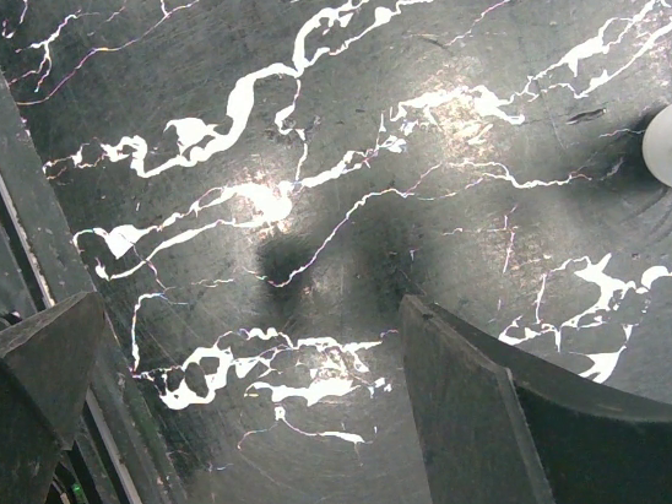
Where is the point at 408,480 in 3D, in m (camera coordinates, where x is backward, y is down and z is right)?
(-0.243, 0.102, 0.032)

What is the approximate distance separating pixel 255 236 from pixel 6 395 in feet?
0.505

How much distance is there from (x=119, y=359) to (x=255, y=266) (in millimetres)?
86

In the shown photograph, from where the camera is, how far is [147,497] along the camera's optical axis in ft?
0.856

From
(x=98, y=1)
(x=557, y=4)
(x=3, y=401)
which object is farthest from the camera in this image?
(x=98, y=1)

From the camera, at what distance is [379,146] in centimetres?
22.9

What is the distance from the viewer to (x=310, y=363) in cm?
24.3

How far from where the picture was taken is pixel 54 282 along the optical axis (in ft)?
0.844

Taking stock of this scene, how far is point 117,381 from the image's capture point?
256 mm

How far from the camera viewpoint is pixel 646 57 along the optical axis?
0.700ft

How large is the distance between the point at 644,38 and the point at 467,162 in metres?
0.077

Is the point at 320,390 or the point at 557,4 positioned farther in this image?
the point at 320,390

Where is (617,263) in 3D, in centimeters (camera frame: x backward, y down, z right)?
(-22.3, 0.4, 11.0)

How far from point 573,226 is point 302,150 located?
11.5 cm

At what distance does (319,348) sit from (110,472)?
0.131 metres

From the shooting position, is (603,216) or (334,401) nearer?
(603,216)

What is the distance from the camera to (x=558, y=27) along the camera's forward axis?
0.708 ft

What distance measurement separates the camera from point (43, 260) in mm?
257

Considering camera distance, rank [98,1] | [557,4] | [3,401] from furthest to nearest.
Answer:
[98,1], [557,4], [3,401]

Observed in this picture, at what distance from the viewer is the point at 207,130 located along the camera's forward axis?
237mm

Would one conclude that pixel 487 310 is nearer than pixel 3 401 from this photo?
No

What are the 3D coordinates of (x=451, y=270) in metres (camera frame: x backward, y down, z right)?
(-0.231, 0.008, 0.048)
